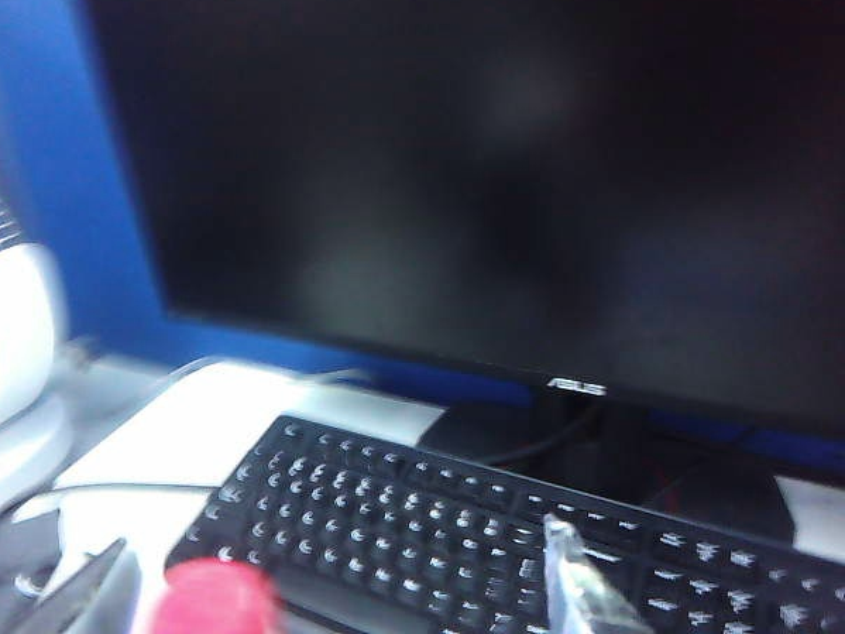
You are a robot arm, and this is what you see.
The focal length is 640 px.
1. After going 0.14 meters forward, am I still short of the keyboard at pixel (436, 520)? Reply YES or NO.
YES
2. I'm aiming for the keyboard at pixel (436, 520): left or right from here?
right
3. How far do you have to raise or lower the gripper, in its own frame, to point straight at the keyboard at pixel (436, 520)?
0.253 meters down
